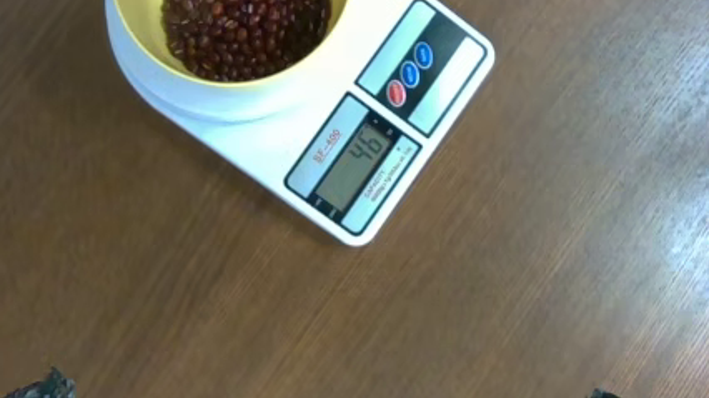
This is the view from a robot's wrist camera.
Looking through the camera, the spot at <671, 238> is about 0.34 metres away.
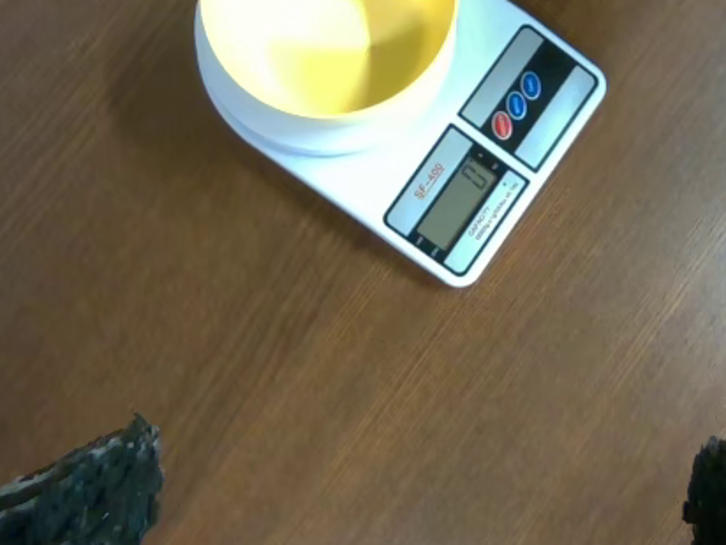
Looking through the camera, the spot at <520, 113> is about 0.31 metres away.
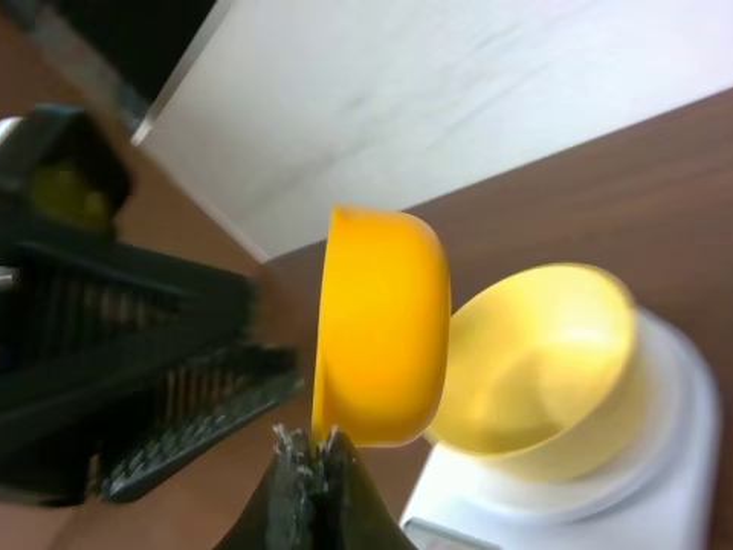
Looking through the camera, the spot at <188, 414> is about 0.16 metres away.
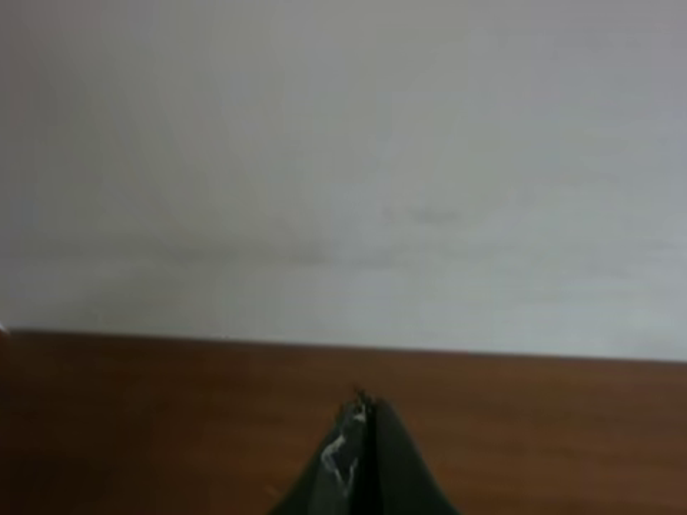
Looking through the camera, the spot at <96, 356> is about 0.54 metres away.
